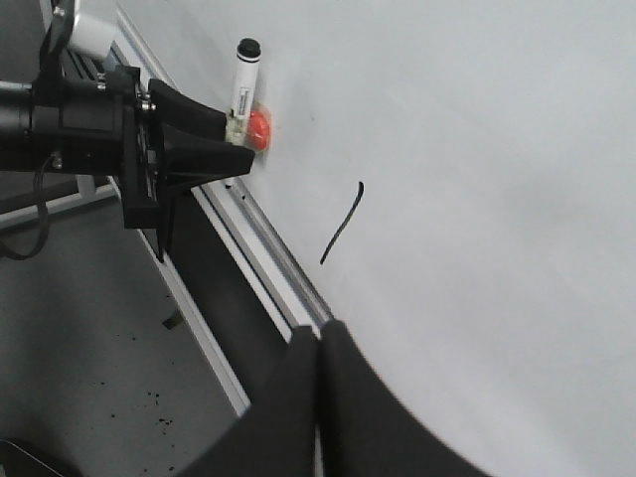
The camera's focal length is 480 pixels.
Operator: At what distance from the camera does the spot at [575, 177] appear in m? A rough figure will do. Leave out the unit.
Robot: 0.18
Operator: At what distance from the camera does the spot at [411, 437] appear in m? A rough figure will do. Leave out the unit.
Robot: 0.07
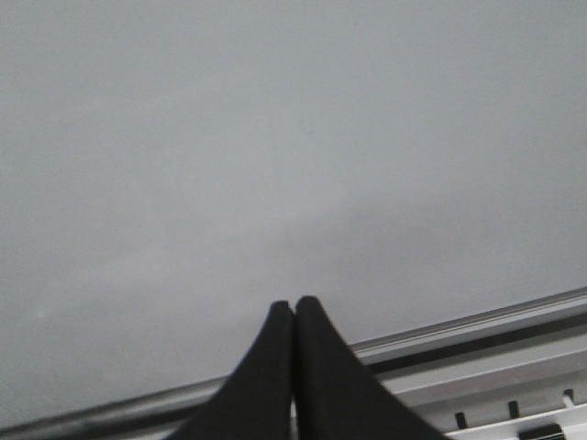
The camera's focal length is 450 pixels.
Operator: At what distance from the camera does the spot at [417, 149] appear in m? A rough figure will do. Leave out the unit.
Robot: 0.23
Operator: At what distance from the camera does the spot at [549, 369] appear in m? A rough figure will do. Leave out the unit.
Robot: 0.31
